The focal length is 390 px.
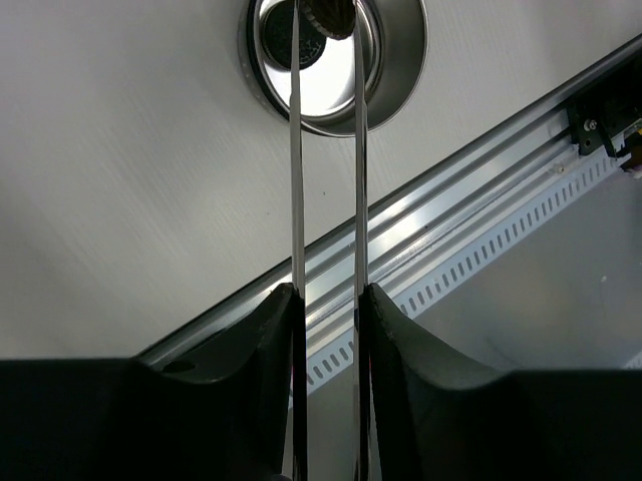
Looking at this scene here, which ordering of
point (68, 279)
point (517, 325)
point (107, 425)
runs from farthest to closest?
point (517, 325), point (68, 279), point (107, 425)

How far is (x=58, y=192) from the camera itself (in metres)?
0.263

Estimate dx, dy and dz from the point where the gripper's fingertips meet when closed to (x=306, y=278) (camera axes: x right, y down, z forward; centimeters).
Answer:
(-1.9, 1.4, 20.5)

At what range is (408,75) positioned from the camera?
0.904ft

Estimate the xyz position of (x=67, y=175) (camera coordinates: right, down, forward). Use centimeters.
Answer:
(-17.5, -4.4, 26.2)

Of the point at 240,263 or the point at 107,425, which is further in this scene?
the point at 240,263

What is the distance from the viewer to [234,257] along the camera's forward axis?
32.3cm

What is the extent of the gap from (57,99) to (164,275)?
0.455ft

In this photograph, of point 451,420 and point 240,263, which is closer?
point 451,420

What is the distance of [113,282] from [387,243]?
0.236m

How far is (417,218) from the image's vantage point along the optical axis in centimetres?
38.1

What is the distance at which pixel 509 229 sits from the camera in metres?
0.432

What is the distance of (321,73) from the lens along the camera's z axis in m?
0.294

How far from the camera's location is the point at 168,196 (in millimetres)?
290

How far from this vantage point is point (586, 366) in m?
0.572

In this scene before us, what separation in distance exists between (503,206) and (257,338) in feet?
1.279

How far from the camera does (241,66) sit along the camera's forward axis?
0.281m

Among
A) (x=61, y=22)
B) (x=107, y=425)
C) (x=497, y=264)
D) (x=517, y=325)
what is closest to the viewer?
(x=107, y=425)

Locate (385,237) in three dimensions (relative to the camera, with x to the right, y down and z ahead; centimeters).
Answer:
(5.7, -0.3, 37.4)

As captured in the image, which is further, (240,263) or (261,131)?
(240,263)

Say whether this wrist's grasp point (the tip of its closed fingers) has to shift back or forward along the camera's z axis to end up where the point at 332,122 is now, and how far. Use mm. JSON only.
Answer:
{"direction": "forward", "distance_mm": 151}

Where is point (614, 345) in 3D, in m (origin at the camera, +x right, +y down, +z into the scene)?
(0.436, 0.157, 0.586)

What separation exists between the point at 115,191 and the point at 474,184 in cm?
32.3

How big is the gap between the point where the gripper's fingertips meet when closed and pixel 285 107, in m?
0.166

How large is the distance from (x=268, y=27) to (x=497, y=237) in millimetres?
314

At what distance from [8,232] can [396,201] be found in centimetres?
30.0

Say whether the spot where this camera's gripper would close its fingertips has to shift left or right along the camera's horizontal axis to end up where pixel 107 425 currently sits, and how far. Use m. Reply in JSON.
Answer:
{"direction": "left", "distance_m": 0.018}
